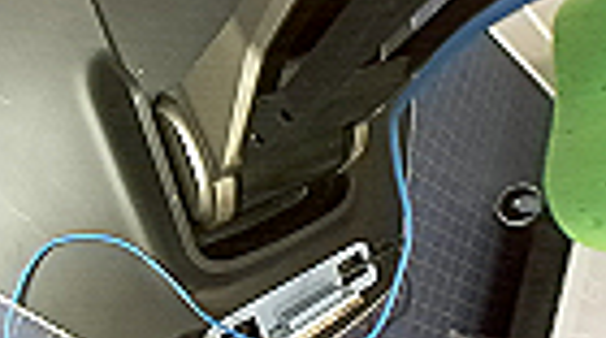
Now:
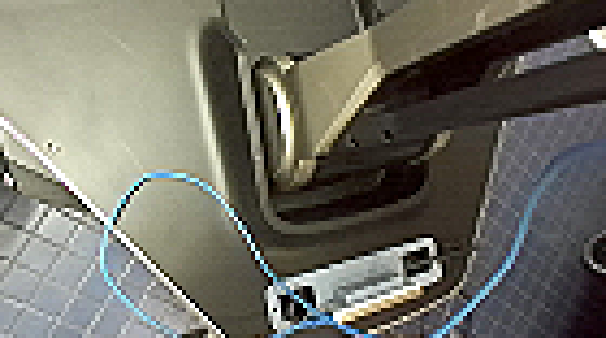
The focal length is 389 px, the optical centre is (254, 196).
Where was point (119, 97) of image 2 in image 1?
[0, 158]
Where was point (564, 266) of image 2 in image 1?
[482, 224]
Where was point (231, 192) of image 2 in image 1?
[152, 243]
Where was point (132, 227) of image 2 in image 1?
[41, 304]
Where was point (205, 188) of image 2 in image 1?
[121, 245]
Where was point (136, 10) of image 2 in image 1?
[4, 55]
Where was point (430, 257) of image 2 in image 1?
[364, 261]
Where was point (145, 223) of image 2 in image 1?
[57, 295]
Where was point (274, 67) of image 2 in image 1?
[174, 104]
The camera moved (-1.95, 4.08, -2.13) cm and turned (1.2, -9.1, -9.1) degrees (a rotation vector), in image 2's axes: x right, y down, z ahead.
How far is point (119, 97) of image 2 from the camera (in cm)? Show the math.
Match in image 1: (0, 158)
Lens distortion: small
Corrected for the turn = (0, 158) rotated by (-1.2, 9.1, 9.1) degrees = (88, 137)
Parallax in y = 137 - 97 = 40 px
Pixels from centre = 137 - 196 = -59 px
Depth = (focal length * move down - pixels from centre * move ahead) / parallax = (389 * 4.08 - (-59) * (-2.13)) / 40 = (1587.12 - 125.67) / 40 = 1461.45 / 40 = 36.5 cm
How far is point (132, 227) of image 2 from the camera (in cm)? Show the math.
Match in image 1: (41, 304)
Lens distortion: small
Corrected for the turn = (41, 304) rotated by (-1.2, 9.1, 9.1) degrees = (101, 277)
Parallax in y = 277 - 227 = 50 px
Pixels from centre = 277 - 196 = 81 px
Depth = (focal length * move down - pixels from centre * move ahead) / parallax = (389 * 4.08 - 81 * (-2.13)) / 50 = (1587.12 - (-172.53)) / 50 = 1759.65 / 50 = 35.2 cm
